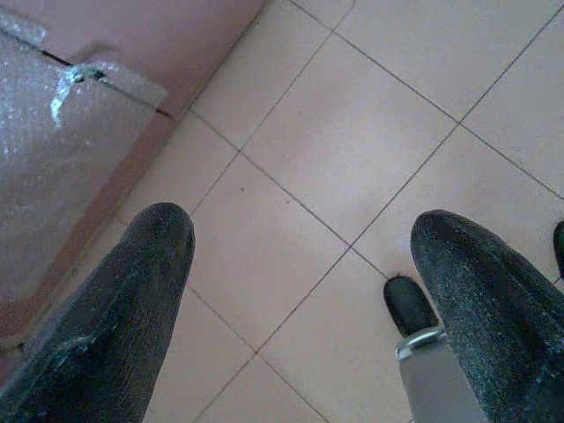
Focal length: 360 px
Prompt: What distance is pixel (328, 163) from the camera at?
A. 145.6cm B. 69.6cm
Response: B

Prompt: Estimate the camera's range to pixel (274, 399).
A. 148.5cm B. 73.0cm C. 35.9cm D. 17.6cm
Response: B

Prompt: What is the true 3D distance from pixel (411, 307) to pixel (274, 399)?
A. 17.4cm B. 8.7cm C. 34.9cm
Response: C

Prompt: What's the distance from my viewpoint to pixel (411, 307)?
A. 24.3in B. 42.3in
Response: A

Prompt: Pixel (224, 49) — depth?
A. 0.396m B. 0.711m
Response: B

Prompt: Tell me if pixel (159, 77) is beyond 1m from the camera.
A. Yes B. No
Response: B

